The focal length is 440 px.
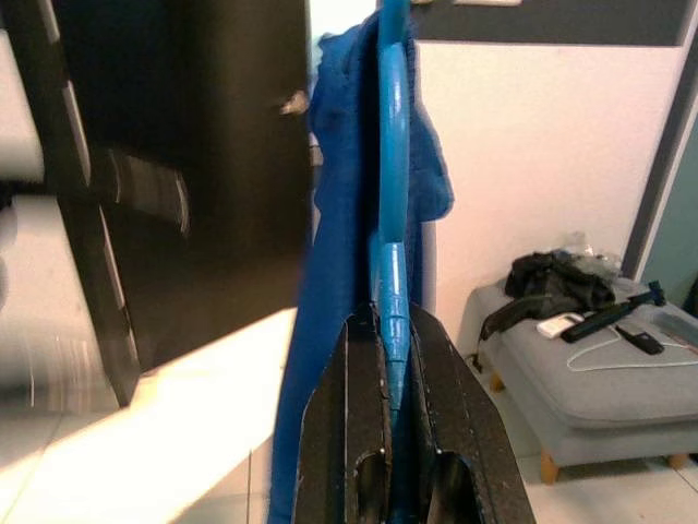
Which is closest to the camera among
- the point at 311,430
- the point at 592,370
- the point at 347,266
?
the point at 311,430

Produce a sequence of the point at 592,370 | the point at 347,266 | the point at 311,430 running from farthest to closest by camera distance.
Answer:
the point at 592,370, the point at 347,266, the point at 311,430

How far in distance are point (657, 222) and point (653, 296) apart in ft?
0.885

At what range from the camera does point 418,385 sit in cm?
7.5

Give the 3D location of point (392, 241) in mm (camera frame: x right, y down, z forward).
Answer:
(10, -3, 100)

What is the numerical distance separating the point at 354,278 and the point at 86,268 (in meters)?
1.164

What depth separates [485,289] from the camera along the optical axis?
3.942ft

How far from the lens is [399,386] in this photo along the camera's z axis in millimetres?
77

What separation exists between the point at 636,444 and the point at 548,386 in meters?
0.221

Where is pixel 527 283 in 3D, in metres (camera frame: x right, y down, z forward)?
(0.439, 0.068, 1.079)

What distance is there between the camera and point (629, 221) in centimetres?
121.5

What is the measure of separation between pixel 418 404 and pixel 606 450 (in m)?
1.044

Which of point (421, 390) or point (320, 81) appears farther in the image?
point (320, 81)

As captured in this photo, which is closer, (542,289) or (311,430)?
(311,430)

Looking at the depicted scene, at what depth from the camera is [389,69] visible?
0.330 feet

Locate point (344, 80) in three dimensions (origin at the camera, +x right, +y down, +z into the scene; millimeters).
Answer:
(-1, -53, 134)

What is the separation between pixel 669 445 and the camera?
912 mm

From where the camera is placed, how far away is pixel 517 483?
6.4 cm

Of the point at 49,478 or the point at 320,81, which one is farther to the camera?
the point at 49,478

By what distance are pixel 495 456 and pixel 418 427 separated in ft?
0.040

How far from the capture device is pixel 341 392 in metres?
0.072

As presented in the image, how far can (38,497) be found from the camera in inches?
39.08

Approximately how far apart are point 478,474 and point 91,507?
3.973 ft
